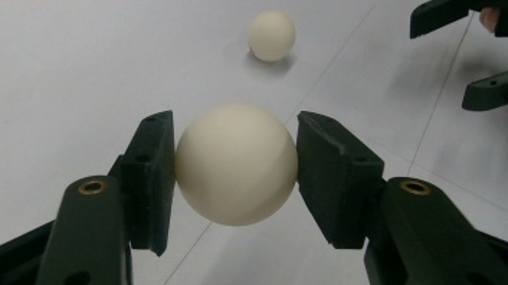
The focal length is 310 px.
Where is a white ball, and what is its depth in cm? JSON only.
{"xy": [272, 26], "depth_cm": 24.5}
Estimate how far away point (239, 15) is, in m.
0.316
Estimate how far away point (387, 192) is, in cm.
7.6
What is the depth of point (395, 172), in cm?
22.0
